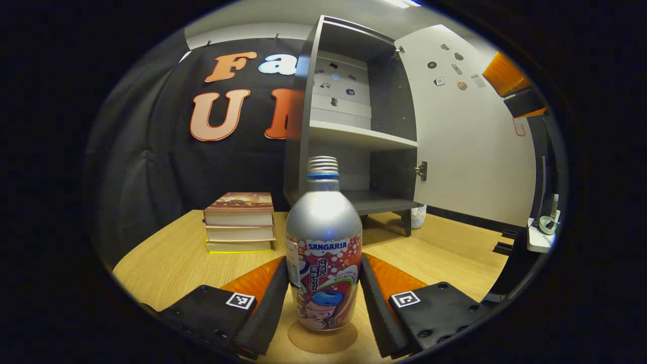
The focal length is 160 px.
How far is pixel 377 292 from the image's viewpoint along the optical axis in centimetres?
7.4

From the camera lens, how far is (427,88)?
0.343 m

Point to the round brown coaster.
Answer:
(322,337)

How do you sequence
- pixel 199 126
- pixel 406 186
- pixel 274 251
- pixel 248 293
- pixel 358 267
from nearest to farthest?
pixel 248 293 < pixel 358 267 < pixel 274 251 < pixel 406 186 < pixel 199 126

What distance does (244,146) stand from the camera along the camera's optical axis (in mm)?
652

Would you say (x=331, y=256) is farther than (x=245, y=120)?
No

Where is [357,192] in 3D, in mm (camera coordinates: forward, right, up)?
(573, 110, -32)

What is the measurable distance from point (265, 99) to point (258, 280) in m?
0.813

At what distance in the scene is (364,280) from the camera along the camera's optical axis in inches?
3.90

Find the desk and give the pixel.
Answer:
(172, 263)

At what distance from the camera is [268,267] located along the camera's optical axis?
0.112m

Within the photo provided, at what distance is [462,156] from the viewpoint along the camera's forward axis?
0.287 m

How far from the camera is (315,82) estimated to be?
0.569 m

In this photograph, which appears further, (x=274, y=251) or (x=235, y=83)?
(x=235, y=83)

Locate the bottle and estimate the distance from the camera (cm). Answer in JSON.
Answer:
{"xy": [323, 242], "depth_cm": 9.4}

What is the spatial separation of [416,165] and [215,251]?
62.1 centimetres

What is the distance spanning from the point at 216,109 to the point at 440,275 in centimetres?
106.5

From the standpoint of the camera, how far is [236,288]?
73 millimetres

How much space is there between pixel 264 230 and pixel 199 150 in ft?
1.899

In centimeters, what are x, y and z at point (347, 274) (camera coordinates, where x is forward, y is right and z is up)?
(9.9, 1.4, -7.1)
